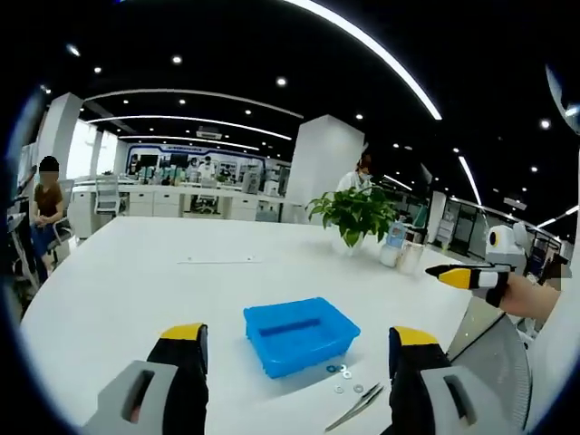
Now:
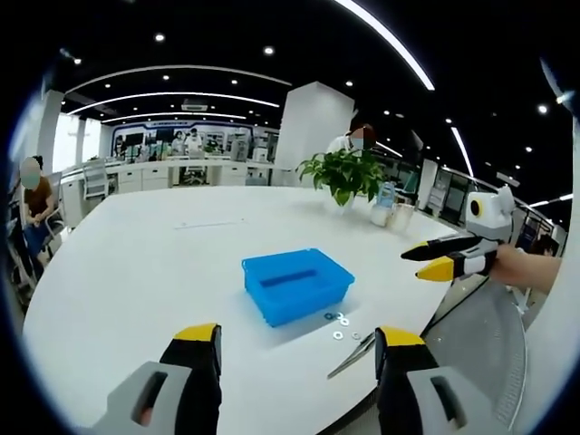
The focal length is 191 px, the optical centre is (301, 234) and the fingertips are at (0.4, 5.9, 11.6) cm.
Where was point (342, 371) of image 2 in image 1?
[341, 424]
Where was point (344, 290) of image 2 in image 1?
[349, 342]
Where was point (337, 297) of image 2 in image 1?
[341, 349]
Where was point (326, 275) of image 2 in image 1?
[330, 326]
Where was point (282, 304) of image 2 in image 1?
[283, 355]
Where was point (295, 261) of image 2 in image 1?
[299, 310]
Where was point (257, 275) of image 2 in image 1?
[259, 324]
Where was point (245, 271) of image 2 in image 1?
[246, 320]
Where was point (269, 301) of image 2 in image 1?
[270, 352]
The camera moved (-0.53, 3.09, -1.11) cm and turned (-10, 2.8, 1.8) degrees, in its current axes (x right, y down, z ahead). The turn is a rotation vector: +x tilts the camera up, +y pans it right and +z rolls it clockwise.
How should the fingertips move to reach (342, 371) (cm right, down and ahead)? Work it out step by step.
Same point in image 1: (341, 424)
Lens distortion: too large to triangulate
Depth by eye ≈ 20.1 cm
Right of the camera ≈ 5.4 cm
Down from the camera ≈ 18.1 cm
Offset = (right, down, depth) - fingertips = (5.4, 18.1, 20.1) - (0.4, 5.9, 11.6) = (5.0, 12.2, 8.5) cm
Would closing now pinch that exact spot? no
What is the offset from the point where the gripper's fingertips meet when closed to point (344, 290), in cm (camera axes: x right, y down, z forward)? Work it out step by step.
Same point in image 1: (349, 342)
Lens distortion: too large to triangulate
Depth by eye ≈ 32.4 cm
Right of the camera ≈ 7.8 cm
Down from the camera ≈ 10.0 cm
Offset = (right, down, depth) - fingertips = (7.8, 10.0, 32.4) - (0.4, 5.9, 11.6) = (7.4, 4.1, 20.8) cm
Would closing now pinch that exact spot? no
